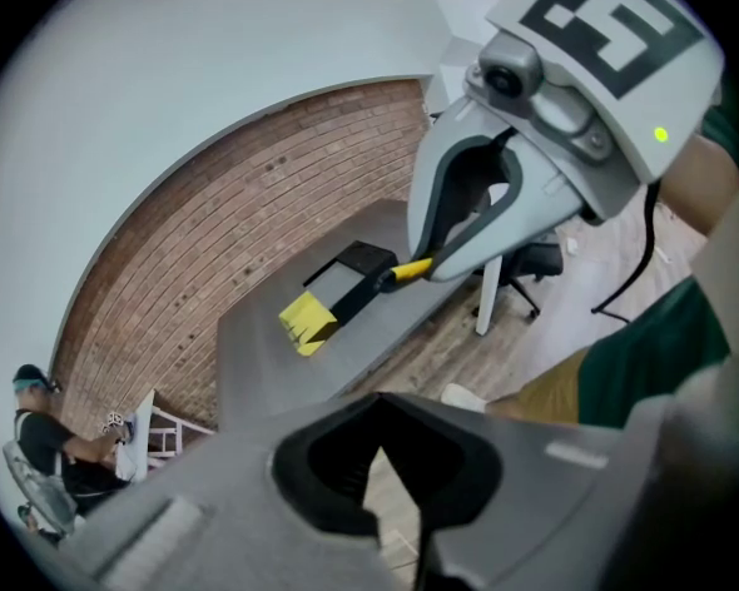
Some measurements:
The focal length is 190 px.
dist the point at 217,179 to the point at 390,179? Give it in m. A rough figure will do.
about 0.96 m
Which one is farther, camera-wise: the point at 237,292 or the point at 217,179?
the point at 237,292
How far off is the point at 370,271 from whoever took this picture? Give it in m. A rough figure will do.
about 0.52 m
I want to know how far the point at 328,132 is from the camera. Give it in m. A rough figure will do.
about 0.79 m
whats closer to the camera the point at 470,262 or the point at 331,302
the point at 470,262
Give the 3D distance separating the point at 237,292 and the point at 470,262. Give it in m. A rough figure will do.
about 1.10 m
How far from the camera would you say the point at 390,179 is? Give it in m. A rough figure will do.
about 1.10 m
